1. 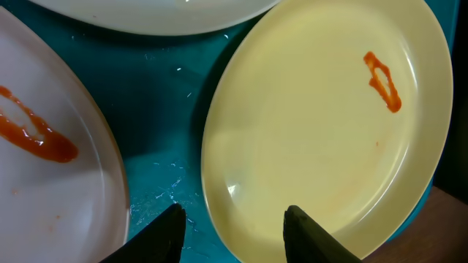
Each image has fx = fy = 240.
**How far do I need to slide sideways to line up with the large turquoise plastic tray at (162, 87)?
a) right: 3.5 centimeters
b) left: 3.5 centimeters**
b

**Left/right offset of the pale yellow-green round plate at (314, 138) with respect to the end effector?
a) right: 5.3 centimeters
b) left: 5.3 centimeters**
a

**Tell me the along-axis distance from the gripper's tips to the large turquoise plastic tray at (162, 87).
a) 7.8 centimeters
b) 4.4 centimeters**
b

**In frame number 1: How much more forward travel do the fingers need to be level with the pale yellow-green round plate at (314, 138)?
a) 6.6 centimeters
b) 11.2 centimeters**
a

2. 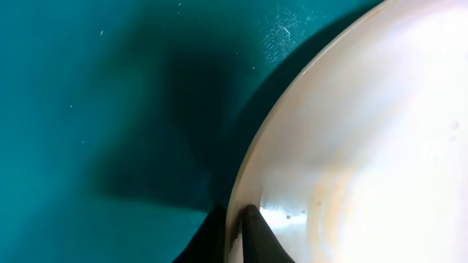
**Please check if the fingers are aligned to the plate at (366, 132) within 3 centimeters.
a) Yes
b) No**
b

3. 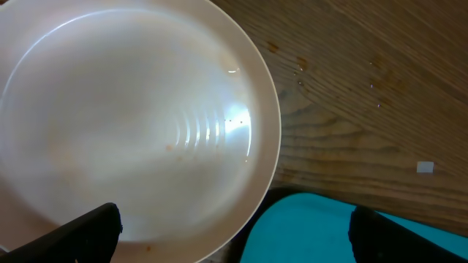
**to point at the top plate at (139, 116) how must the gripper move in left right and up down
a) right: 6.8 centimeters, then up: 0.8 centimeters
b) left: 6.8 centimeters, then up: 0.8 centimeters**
b

